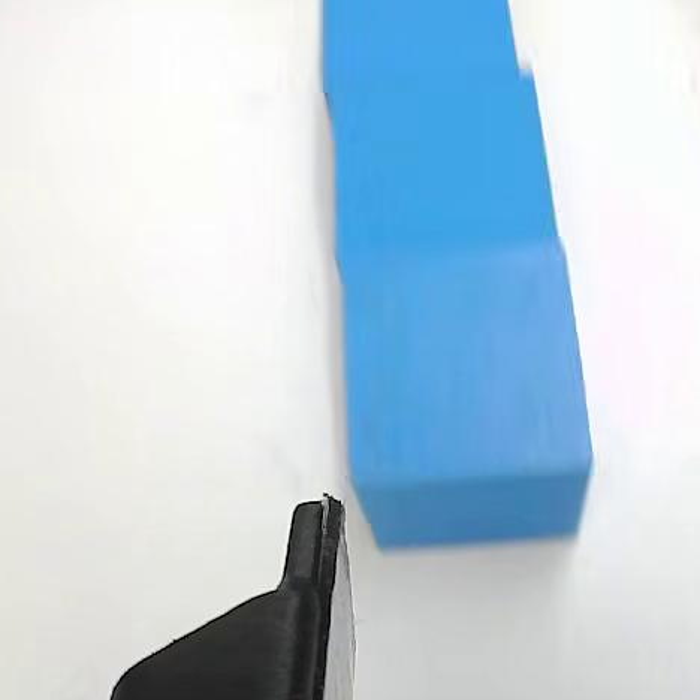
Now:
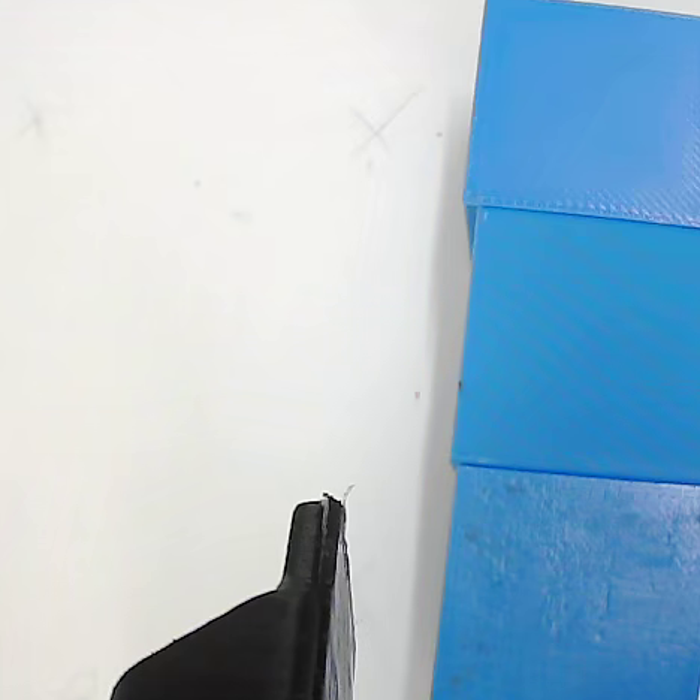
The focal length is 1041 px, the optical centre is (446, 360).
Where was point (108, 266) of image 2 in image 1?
[37, 233]
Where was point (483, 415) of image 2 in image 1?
[343, 203]
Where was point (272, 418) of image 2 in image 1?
[181, 317]
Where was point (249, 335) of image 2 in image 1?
[156, 260]
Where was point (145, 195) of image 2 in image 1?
[65, 177]
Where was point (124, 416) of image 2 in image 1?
[56, 340]
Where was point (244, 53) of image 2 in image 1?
[138, 67]
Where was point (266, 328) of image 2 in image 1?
[171, 252]
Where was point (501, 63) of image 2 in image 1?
out of view
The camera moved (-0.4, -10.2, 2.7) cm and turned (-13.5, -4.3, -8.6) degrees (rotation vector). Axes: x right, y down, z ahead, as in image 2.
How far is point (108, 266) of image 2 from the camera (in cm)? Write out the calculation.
In image 1: (37, 233)
Lens distortion: too large to triangulate
Estimated depth ≈ 26.1 cm
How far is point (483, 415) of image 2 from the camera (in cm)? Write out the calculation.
In image 1: (343, 203)
Lens distortion: small
Corrected for the turn = (343, 203) rotated by (13.5, 4.3, 8.6) degrees = (463, -69)
Parallax in y = -69 - 415 = -484 px
Pixels from centre = -69 - 360 = -429 px
Depth = (focal length · move down - pixels from centre · move ahead) / parallax = (1041 · (-10.2) - (-429) · 2.7) / (-484) = (-10618.2 - (-1158.3)) / (-484) = -9459.9 / (-484) = 19.5 cm
